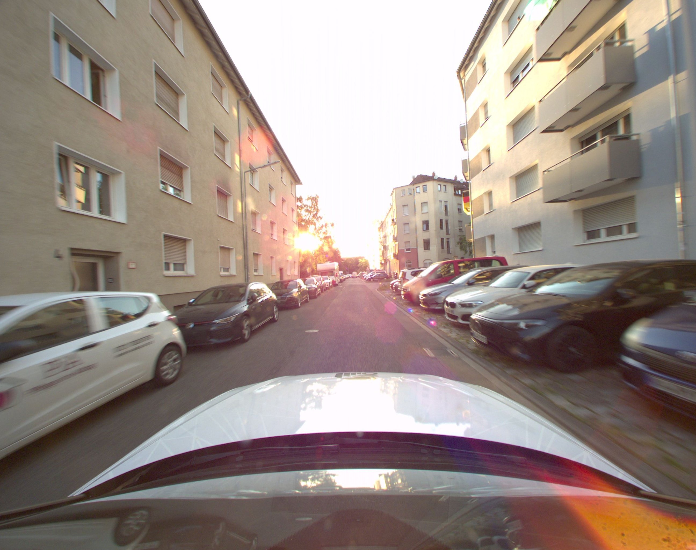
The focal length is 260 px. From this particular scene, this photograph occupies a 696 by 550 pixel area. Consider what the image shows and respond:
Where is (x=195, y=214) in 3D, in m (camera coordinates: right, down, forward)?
(-6.99, -2.60, 11.56)

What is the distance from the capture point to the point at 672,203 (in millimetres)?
7094

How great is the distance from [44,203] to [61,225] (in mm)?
541

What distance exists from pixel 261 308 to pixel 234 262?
8963mm

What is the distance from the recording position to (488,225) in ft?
54.7

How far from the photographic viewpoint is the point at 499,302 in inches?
183

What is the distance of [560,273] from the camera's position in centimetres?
510

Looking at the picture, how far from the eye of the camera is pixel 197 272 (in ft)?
37.7

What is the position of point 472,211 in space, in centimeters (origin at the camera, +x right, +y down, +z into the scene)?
(864, -441, 1882)

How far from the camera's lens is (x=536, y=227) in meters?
12.9

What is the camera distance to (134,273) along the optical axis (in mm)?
8219

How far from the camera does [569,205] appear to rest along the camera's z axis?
10419 millimetres

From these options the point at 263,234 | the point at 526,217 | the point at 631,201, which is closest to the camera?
the point at 631,201

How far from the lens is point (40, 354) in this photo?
2369mm

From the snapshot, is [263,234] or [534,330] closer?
[534,330]

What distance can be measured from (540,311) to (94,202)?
1093cm

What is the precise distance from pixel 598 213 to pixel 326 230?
37.9 metres

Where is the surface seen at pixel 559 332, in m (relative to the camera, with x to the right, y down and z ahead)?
(2.91, 0.83, 3.67)

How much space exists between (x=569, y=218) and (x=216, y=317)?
42.6 feet

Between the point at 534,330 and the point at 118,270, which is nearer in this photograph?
the point at 534,330

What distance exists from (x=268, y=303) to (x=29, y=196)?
18.4 ft

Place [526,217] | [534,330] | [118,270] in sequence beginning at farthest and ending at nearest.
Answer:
[526,217], [118,270], [534,330]

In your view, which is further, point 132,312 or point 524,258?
point 524,258
